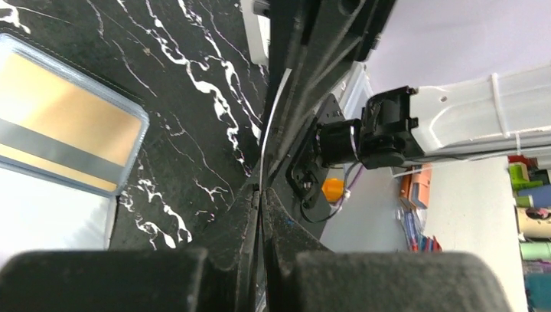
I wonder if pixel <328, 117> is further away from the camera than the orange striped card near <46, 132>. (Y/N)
Y
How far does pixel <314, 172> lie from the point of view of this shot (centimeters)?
46.3 centimeters
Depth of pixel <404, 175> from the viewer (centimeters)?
80.3 centimeters
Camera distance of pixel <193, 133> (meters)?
0.307 meters
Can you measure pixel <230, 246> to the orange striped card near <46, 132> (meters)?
0.166 meters
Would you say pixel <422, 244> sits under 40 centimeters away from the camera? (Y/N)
N
